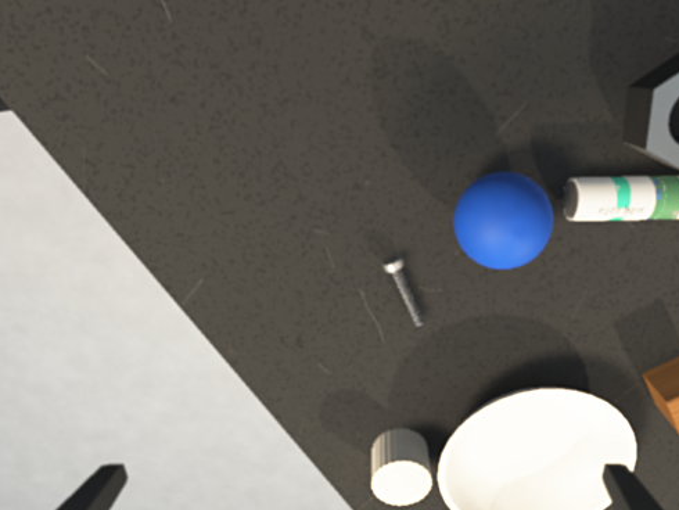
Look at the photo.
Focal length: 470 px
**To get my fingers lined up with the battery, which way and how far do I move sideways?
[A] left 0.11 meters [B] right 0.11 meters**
B

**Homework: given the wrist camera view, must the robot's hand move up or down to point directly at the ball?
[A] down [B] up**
B

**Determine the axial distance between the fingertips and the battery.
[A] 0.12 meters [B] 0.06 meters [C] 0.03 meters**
A

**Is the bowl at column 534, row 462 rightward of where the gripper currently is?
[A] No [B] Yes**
B

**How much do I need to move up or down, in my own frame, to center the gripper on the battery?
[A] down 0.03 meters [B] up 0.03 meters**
B

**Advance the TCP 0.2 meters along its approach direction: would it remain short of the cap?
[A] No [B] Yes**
A

